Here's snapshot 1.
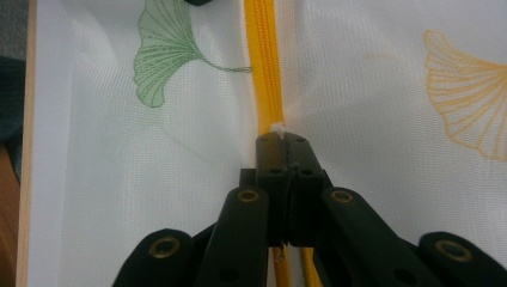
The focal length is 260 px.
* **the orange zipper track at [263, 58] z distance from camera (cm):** 10.9
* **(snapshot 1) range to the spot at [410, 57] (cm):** 13.4
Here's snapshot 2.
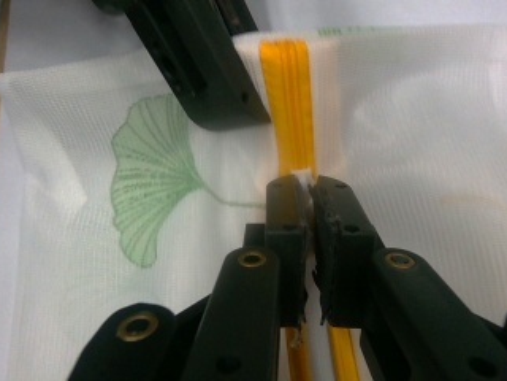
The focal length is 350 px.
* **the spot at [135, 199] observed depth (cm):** 13.5
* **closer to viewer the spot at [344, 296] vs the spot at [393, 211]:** spot at [344, 296]
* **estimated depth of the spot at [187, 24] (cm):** 9.9
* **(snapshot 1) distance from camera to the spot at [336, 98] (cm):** 11.7
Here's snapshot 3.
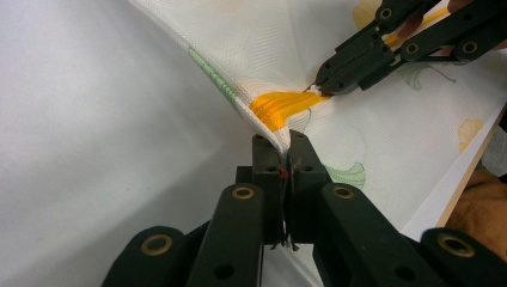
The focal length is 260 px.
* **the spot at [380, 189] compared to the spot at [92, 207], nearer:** spot at [92, 207]
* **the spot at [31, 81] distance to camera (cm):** 11.5
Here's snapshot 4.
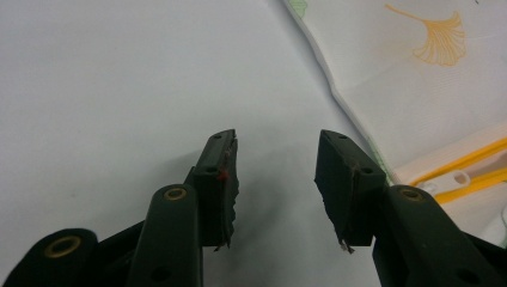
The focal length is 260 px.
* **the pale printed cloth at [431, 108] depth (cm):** 15.6
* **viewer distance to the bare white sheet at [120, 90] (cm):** 14.1
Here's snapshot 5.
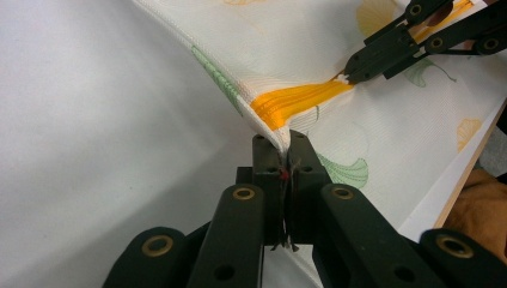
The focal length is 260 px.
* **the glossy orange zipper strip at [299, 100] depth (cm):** 15.1
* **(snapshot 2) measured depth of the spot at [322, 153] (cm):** 11.9
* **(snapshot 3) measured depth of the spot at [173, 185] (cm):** 12.2
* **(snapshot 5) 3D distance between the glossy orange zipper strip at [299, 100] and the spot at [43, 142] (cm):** 12.3
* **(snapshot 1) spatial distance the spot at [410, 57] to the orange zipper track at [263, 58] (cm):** 8.2
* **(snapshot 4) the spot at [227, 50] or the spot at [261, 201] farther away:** spot at [227, 50]
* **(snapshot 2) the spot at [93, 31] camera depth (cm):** 14.5
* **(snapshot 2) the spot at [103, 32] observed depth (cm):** 14.5
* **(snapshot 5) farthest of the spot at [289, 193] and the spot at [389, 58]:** spot at [389, 58]
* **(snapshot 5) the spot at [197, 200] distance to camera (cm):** 11.5
